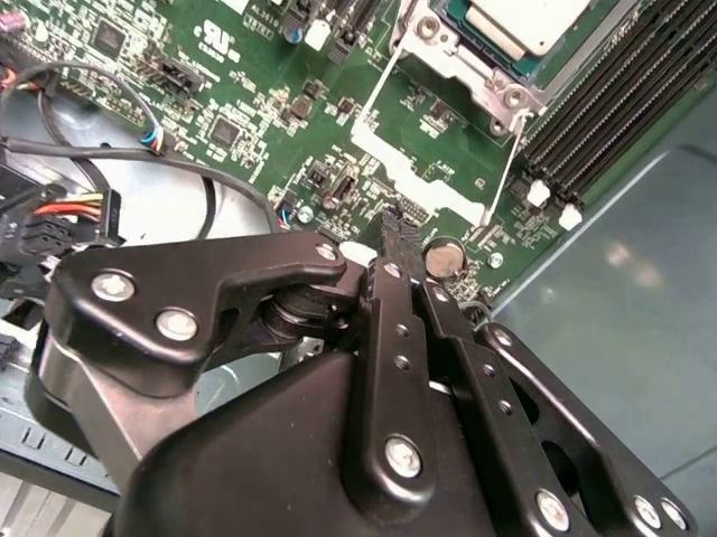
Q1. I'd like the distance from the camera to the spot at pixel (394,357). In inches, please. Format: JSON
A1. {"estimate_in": 3.3}

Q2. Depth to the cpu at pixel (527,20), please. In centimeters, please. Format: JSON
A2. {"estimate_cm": 16.9}

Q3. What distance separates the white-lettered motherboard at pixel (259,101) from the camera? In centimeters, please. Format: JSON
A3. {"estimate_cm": 19.6}

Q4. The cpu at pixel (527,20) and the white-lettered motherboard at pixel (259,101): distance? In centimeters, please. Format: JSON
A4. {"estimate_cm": 11.4}

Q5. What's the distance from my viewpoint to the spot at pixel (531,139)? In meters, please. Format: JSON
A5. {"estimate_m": 0.199}

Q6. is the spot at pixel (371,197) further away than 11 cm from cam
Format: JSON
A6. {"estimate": true}

